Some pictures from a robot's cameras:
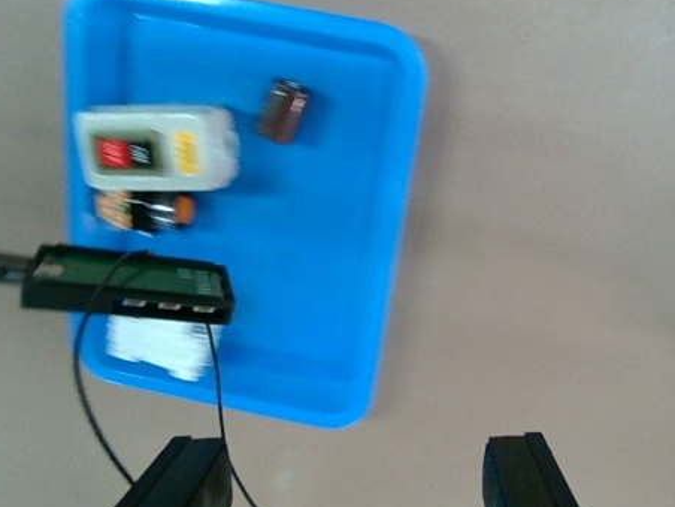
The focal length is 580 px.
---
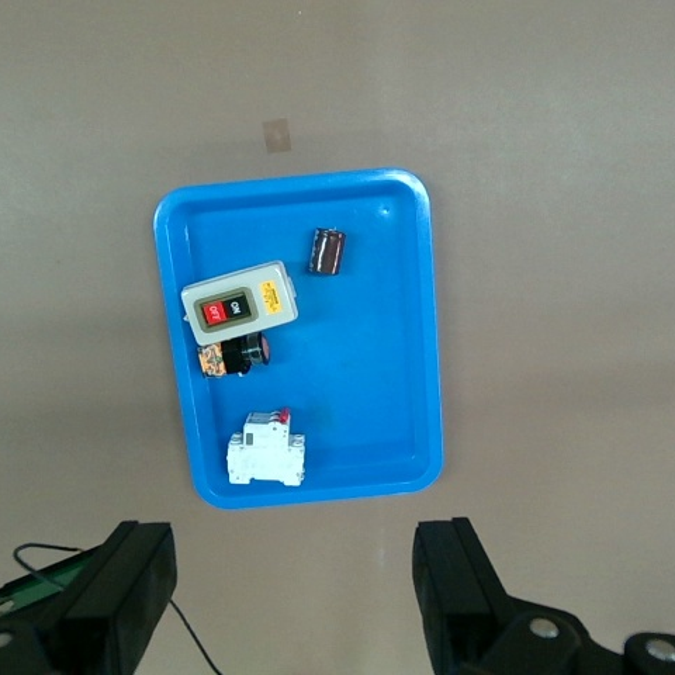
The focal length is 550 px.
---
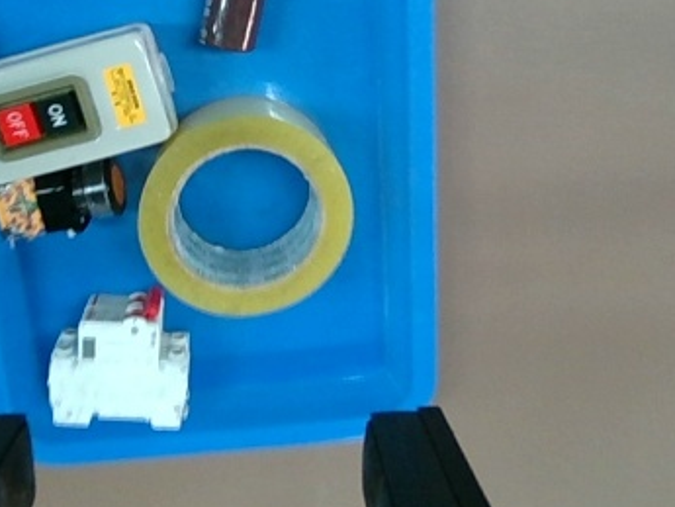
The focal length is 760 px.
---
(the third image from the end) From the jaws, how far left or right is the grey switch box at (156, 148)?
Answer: 15.9 centimetres to the left
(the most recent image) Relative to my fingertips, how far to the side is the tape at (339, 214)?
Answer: 5.8 centimetres to the right
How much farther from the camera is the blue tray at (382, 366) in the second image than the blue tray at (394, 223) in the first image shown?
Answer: 14.4 centimetres
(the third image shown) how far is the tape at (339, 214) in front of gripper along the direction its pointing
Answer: 23.2 centimetres
